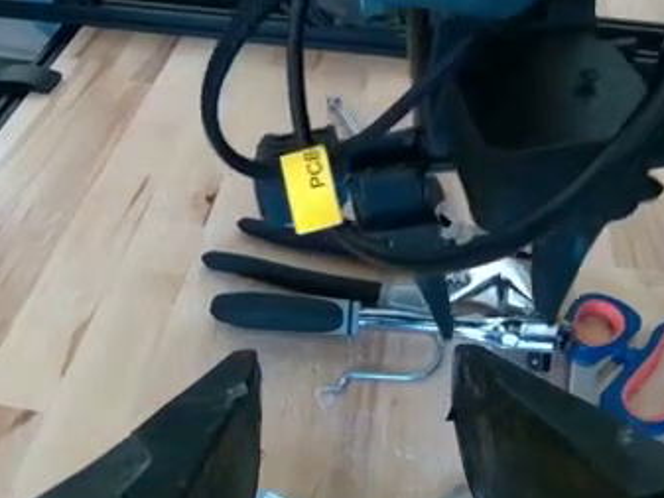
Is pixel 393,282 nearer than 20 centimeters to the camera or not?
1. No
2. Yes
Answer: 1. No
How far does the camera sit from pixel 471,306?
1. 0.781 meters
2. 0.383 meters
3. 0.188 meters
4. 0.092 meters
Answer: 2. 0.383 meters
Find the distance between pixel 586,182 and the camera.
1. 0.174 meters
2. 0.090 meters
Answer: 1. 0.174 meters
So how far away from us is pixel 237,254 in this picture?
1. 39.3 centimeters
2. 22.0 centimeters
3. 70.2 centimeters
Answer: 1. 39.3 centimeters
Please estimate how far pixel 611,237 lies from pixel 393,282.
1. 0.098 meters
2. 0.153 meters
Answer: 2. 0.153 meters
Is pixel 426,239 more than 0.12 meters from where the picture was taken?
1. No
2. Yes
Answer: 2. Yes
